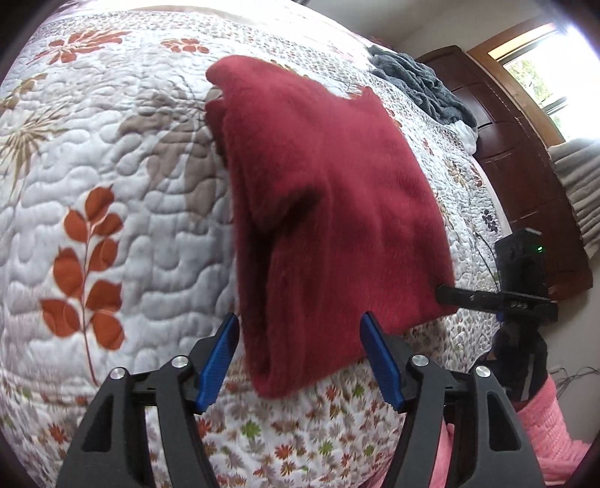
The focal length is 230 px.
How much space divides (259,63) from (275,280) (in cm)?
17.7

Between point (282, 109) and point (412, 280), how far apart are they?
17.5 centimetres

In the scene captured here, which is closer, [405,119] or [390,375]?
[390,375]

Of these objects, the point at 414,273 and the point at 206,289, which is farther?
the point at 414,273

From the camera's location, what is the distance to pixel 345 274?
0.458ft

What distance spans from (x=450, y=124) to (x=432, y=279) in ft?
3.186

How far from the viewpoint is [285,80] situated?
0.467 ft

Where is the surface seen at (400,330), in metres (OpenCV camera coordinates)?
(0.085, 0.063, 0.174)

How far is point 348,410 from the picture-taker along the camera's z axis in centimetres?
15.5

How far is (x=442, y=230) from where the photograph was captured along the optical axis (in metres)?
0.212

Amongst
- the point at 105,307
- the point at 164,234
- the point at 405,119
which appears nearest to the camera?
the point at 105,307

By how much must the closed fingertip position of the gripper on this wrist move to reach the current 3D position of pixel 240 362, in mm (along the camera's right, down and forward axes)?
(-39, 35, 4)

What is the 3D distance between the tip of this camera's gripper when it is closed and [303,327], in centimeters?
1.9

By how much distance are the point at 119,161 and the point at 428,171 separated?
1.745 feet

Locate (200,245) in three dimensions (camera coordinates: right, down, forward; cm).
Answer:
(-6.4, -0.6, 13.9)

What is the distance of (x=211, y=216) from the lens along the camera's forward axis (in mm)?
149

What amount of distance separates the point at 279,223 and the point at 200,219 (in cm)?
7.1

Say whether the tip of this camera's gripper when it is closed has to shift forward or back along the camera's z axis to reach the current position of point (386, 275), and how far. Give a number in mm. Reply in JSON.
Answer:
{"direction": "forward", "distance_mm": 40}

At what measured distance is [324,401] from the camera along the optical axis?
0.148m

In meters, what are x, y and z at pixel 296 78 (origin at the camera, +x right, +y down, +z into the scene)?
(-0.003, -0.158, 0.161)

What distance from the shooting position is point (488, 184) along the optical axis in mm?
663

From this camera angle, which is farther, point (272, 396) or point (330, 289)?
point (330, 289)

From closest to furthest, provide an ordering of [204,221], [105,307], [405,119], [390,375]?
[390,375], [105,307], [204,221], [405,119]

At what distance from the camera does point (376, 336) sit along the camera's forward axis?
9.3 cm

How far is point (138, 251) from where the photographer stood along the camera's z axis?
112 mm

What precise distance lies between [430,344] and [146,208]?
1.059ft

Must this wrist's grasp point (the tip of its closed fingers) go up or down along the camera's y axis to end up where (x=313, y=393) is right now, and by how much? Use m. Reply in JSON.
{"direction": "down", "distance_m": 0.066}
